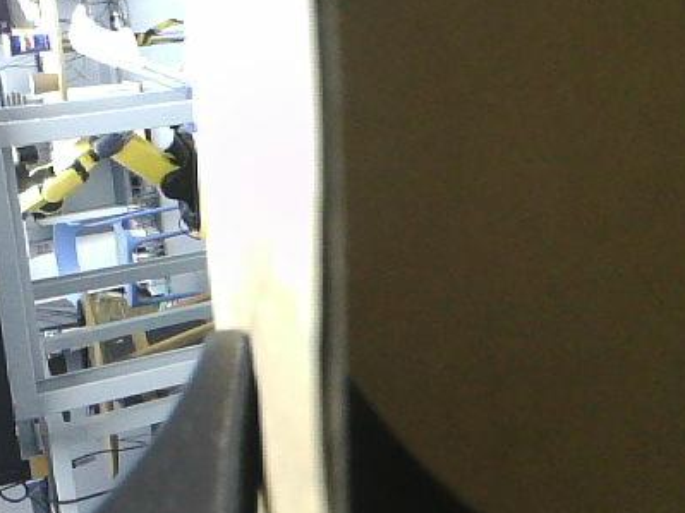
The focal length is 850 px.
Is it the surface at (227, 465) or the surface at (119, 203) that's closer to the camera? The surface at (227, 465)
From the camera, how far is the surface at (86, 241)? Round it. About 11 feet
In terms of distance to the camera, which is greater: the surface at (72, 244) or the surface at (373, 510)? The surface at (72, 244)
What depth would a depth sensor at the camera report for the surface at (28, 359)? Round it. About 5 feet
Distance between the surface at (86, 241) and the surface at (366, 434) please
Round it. About 11 feet
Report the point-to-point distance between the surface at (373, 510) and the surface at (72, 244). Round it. About 11 feet
